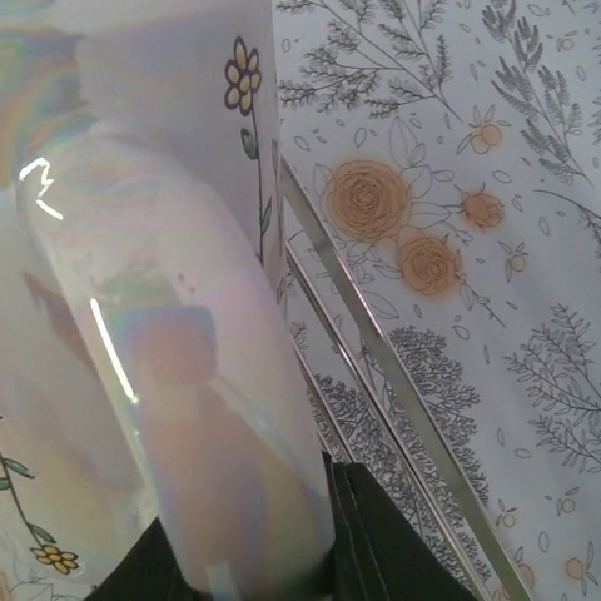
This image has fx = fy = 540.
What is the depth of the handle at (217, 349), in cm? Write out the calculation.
True size: about 2.1 cm
Edge pixels: (109, 398), (283, 320)
Apparent size = sqrt((283 - 109)^2 + (398 - 320)^2) = 191 px
Depth = focal length * true size / apparent size = 540 * 2.1 / 191 = 5.9 cm
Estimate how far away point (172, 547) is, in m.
0.062
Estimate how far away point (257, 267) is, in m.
0.065
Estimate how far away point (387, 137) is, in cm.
25.2
